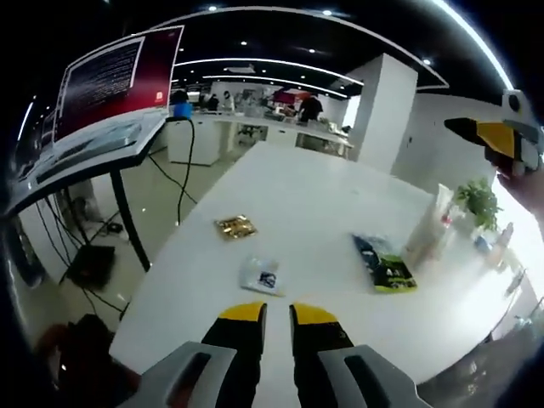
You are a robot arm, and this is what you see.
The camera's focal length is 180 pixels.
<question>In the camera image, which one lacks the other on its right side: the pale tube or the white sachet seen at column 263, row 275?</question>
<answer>the pale tube</answer>
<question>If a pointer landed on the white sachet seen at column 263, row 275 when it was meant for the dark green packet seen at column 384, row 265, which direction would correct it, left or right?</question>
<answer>right</answer>
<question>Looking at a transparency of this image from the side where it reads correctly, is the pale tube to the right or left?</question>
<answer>right</answer>
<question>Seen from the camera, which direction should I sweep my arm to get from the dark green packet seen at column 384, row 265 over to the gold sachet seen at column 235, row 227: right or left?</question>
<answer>left</answer>
